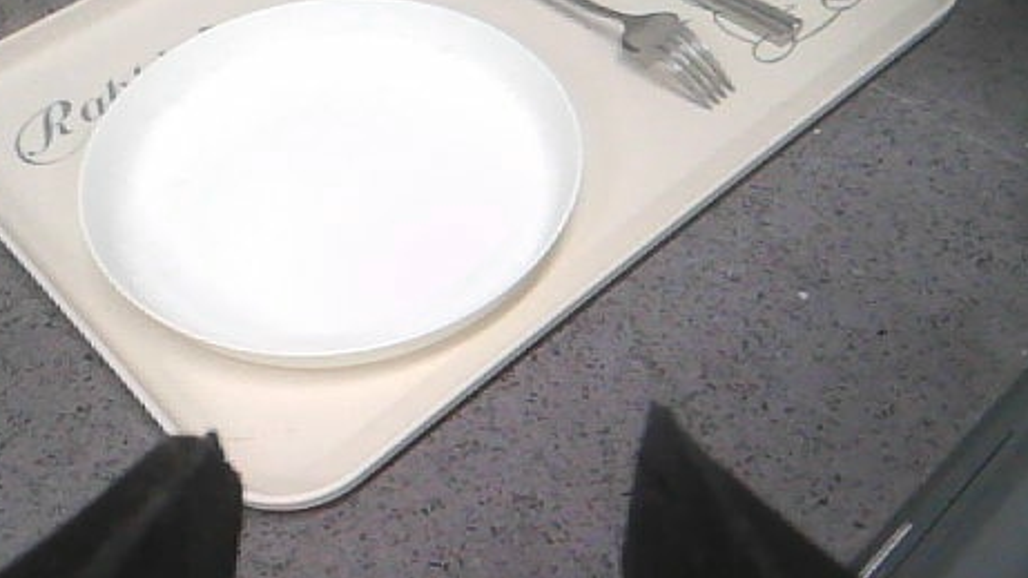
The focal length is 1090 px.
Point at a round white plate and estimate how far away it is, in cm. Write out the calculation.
Location: (333, 177)
Endpoints: (81, 180), (578, 180)
Apparent size = 578 - 81 = 497 px
Physical size ≈ 18.1 cm
Depth = focal length × physical size / apparent size = 1090 × 18.1 / 497 = 39.7 cm
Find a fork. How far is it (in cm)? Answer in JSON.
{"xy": [656, 39], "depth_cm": 45.2}
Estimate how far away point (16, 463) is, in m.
0.350
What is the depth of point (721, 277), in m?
0.380
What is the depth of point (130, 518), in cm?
9.4
